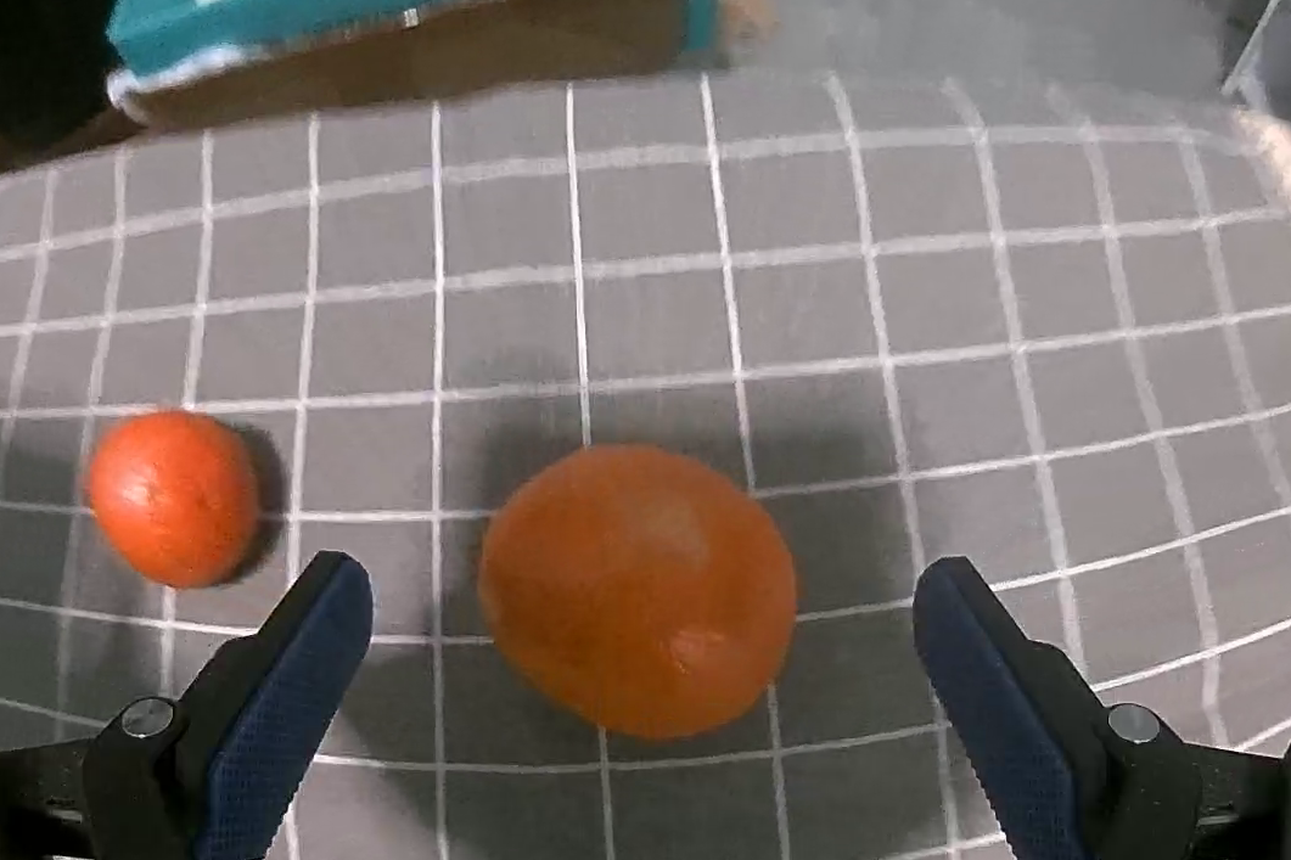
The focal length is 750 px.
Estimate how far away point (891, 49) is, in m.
0.792
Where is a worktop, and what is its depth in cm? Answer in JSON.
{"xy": [919, 335], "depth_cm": 19.8}
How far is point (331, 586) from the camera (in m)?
0.097
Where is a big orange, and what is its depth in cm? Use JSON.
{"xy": [635, 605], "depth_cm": 12.3}
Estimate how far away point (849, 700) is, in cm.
16.3
